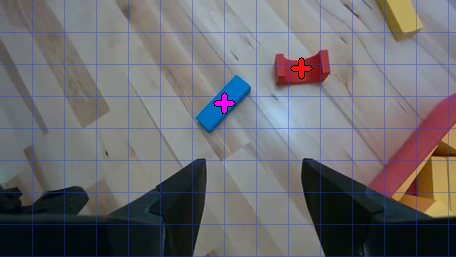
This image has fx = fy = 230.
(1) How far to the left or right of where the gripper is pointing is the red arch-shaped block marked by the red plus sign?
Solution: 3.0 inches right
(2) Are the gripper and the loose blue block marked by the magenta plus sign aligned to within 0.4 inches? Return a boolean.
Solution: False
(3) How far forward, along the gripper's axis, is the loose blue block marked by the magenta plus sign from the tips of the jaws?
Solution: Approx. 7.2 inches
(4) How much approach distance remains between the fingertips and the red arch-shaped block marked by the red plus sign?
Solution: Approx. 7.9 inches
